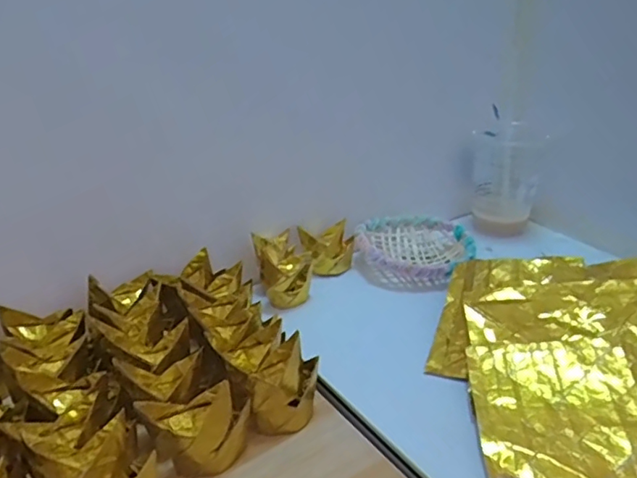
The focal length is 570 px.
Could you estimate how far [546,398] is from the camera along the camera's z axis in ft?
1.315

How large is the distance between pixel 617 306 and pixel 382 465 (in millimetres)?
227

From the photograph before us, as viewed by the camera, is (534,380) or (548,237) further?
(548,237)

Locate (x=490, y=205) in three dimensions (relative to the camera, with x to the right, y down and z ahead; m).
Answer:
(0.206, -0.040, 0.683)

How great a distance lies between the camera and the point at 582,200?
0.626 meters

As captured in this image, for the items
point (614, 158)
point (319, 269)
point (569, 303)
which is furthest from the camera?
point (319, 269)

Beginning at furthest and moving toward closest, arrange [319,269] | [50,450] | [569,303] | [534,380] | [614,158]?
[319,269] → [614,158] → [569,303] → [534,380] → [50,450]

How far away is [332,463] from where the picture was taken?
1.299ft

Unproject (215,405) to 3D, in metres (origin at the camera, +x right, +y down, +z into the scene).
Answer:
(-0.066, 0.107, 0.365)

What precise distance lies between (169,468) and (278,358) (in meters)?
0.102

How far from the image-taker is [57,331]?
17.71 inches

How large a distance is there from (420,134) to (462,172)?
0.232 feet

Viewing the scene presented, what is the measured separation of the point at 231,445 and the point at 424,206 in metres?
0.463

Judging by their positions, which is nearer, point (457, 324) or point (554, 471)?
point (554, 471)

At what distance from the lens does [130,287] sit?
505mm

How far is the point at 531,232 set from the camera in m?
0.675

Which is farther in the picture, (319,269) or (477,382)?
(319,269)

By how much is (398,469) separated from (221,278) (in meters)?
0.235

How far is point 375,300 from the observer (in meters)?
0.569

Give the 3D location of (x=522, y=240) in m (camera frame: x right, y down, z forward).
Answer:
(0.242, 0.002, 0.672)

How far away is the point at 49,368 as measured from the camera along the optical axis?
16.62 inches

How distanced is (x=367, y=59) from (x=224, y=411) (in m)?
0.496

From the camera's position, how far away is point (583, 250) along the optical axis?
2.110 ft
